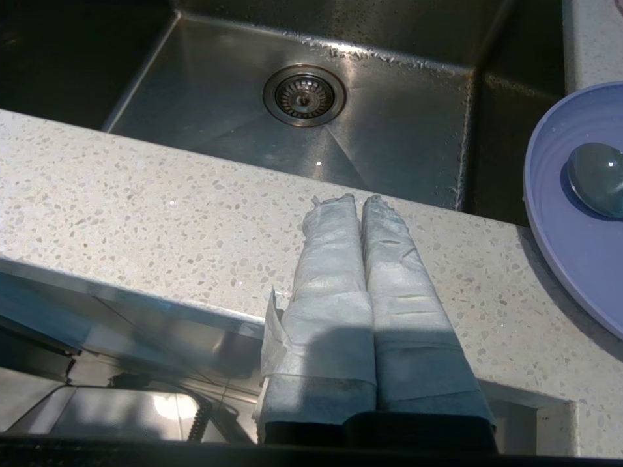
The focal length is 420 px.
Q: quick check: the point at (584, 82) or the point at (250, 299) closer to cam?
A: The point at (250, 299)
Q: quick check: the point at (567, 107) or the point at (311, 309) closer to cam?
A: The point at (311, 309)
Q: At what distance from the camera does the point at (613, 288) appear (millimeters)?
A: Approx. 229 mm
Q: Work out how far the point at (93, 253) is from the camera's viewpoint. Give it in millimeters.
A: Approx. 239 mm
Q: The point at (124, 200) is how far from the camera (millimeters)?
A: Approx. 255 mm
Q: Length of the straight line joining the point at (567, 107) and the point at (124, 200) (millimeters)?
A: Approx. 285 mm
